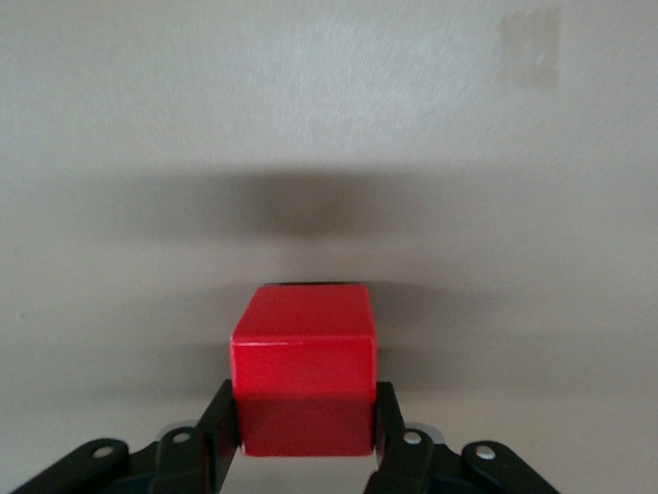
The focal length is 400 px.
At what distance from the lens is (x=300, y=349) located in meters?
0.132

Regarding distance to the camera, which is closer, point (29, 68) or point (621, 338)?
point (29, 68)

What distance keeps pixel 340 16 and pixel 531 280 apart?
5.49 inches

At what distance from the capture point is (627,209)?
0.569ft

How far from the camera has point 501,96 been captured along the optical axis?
0.162 m

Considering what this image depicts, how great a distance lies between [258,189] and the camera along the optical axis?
17.2 centimetres

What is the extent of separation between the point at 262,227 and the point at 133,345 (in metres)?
0.087

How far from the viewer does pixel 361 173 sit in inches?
6.69

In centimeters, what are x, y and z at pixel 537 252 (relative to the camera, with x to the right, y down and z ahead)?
(9.2, 0.1, 17.8)

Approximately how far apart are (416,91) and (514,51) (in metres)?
0.041

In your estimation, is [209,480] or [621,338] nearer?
[209,480]

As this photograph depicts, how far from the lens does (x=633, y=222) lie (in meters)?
0.175

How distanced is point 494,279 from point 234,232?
11.9 centimetres

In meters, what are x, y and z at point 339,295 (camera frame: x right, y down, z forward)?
(0.003, 0.018, 0.164)

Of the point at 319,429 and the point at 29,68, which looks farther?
the point at 29,68

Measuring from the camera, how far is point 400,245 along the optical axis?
0.178 meters

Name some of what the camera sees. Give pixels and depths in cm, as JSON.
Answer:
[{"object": "red block", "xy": [301, 354], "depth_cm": 13.3}]

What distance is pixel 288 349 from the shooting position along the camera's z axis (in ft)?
0.435
